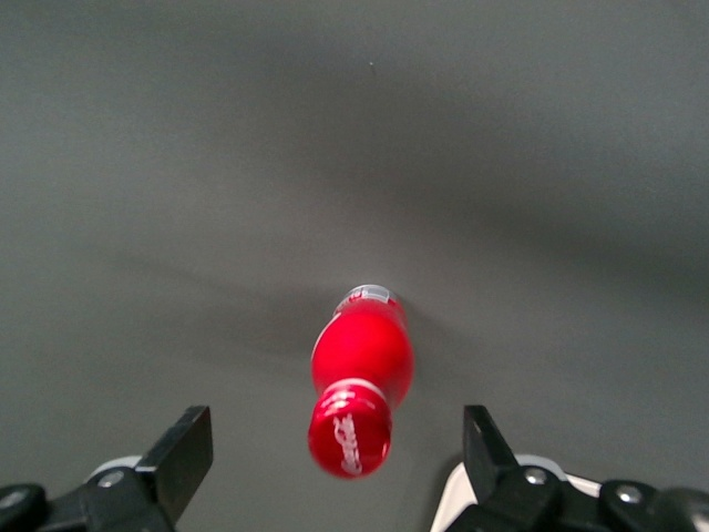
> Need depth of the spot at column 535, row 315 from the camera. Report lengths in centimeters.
About 32 cm
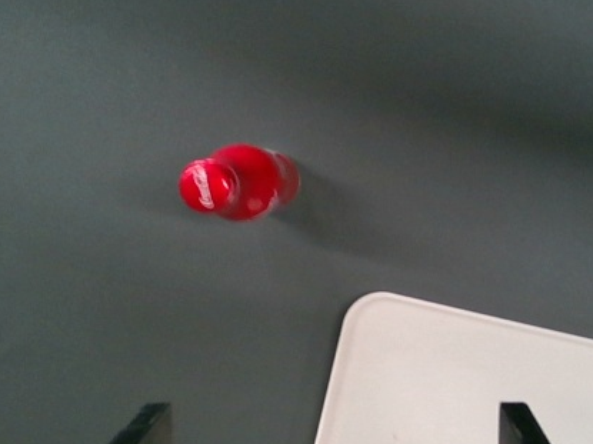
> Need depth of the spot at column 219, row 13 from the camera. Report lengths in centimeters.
About 48 cm
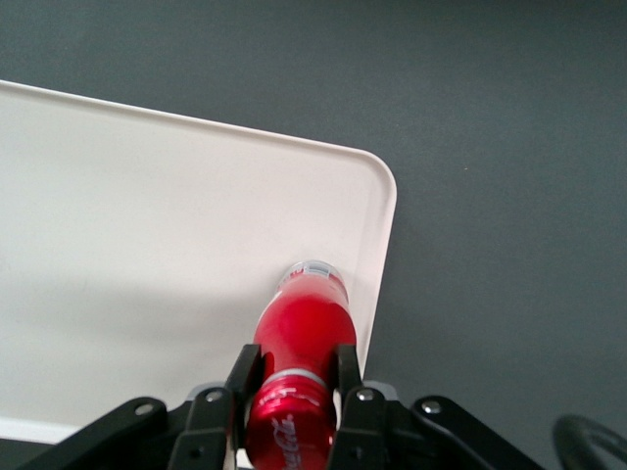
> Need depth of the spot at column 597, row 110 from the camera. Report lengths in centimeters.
About 32 cm
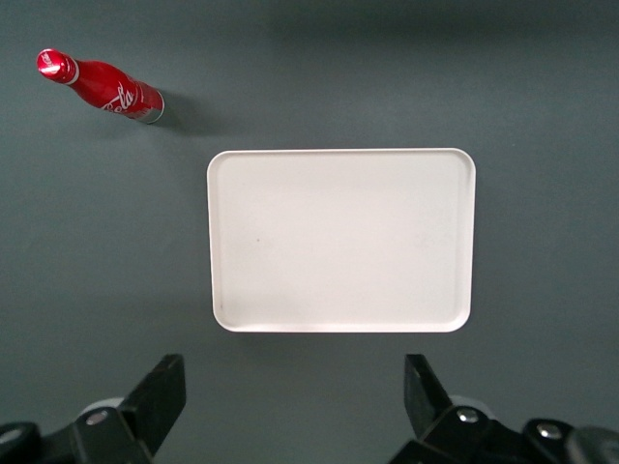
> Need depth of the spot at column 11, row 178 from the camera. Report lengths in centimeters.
About 55 cm
